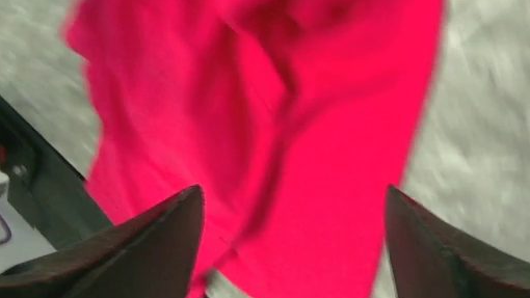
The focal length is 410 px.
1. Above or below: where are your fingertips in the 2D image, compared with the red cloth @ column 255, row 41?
below
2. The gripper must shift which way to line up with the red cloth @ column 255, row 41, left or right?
left
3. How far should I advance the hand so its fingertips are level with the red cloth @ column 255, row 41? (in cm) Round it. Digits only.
16
